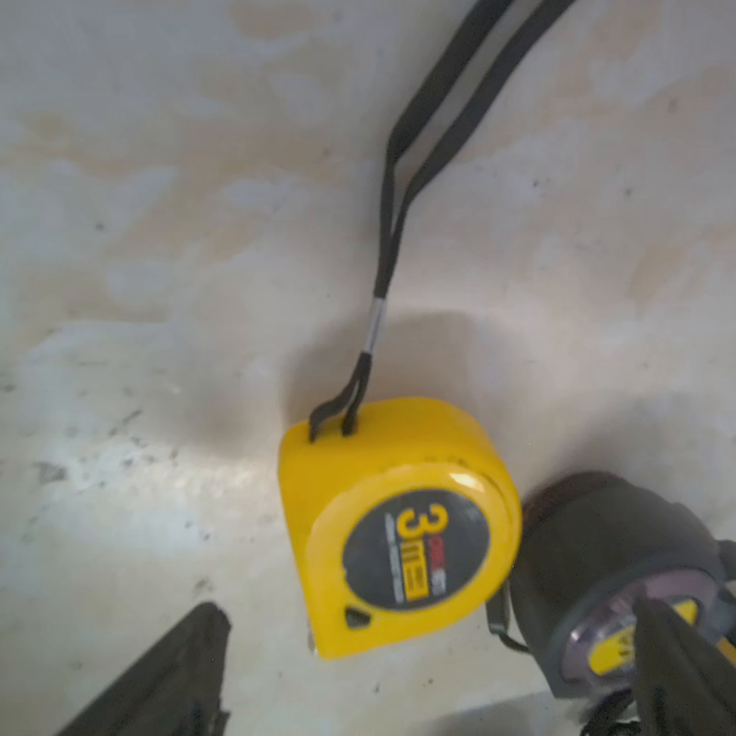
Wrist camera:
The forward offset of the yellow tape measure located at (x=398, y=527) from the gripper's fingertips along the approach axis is 13 mm.
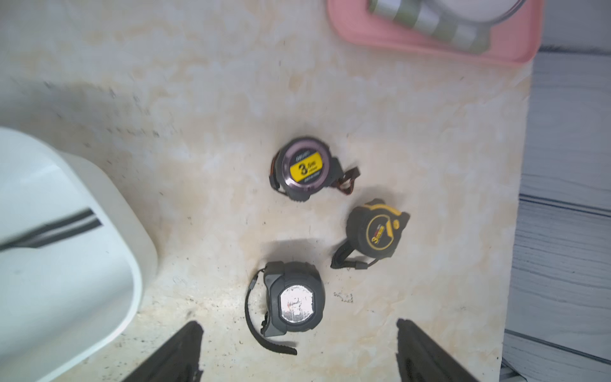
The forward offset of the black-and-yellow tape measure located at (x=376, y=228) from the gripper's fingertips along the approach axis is 141 mm.
